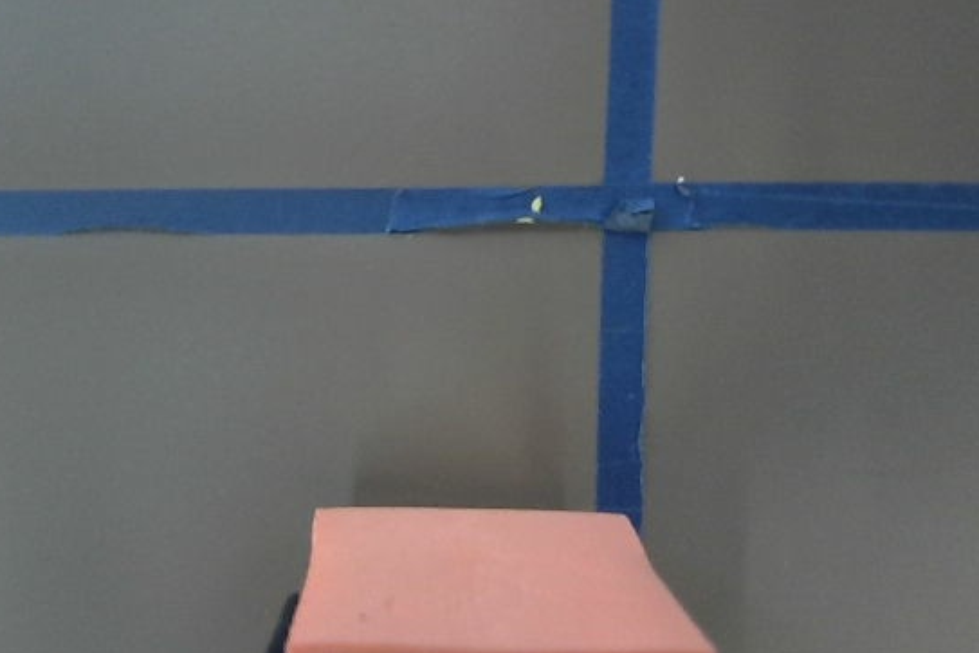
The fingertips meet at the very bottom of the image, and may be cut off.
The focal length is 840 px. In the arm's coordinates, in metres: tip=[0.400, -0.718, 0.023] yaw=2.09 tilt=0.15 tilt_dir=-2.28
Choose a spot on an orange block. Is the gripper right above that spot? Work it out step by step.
Orange block: at (458, 635)
Spot straight below the gripper: (475, 634)
Gap right in the picture ≈ -0.002 m
Gap up in the picture ≈ 0.012 m
Picture right, in the arm's axes = (cos(yaw), sin(yaw)) = (cos(2.09), sin(2.09)) = (-0.496, 0.868)
Picture up, in the arm's axes = (-sin(yaw), cos(yaw)) = (-0.868, -0.496)
Move = gap right × picture right + gap up × picture up = -0.002 × (-0.496, 0.868) + 0.012 × (-0.868, -0.496) = (-0.009, -0.008) m
New position = tip + move = (0.400, -0.718) + (-0.009, -0.008) = (0.391, -0.726) m
Length of the move = √((-0.009)² + (-0.008)²) = 0.012 m
Lined up (within 0.02 m)? 0.012 < 0.02, so yes
